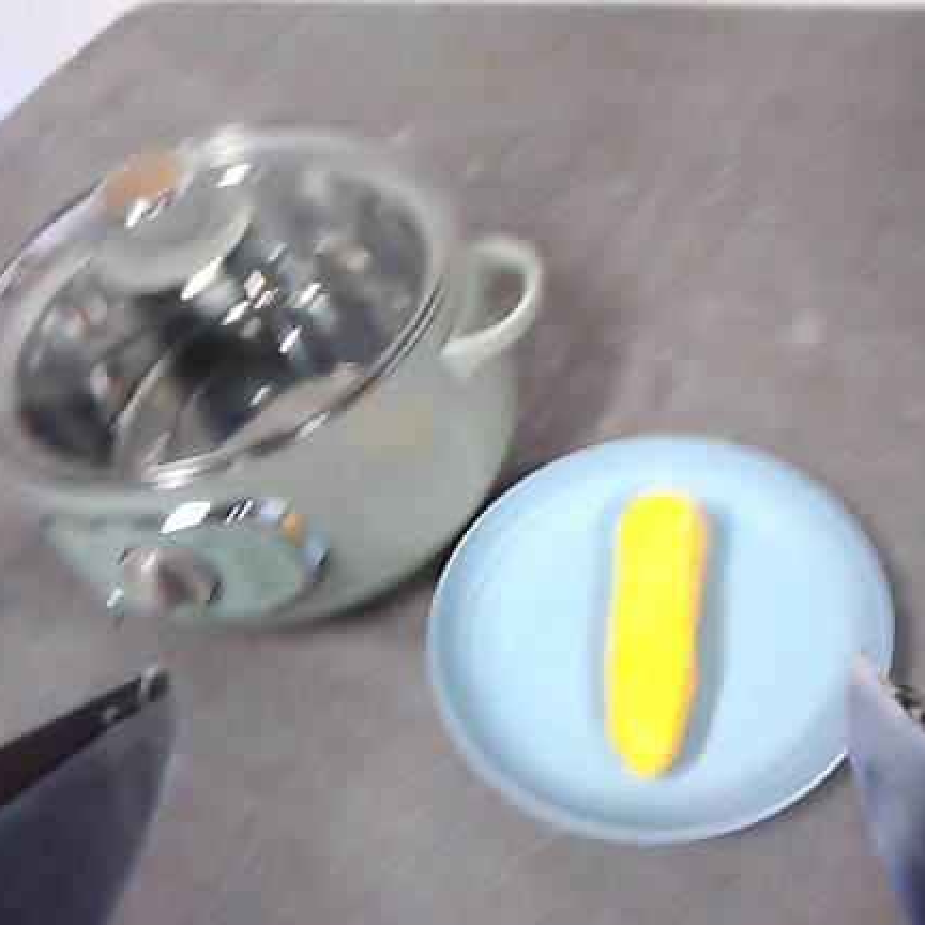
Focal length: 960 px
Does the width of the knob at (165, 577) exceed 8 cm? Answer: no
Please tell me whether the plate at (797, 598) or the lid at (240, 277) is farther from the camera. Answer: the lid
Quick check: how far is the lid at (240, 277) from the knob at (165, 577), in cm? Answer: 21 cm
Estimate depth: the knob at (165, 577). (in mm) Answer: 406 mm
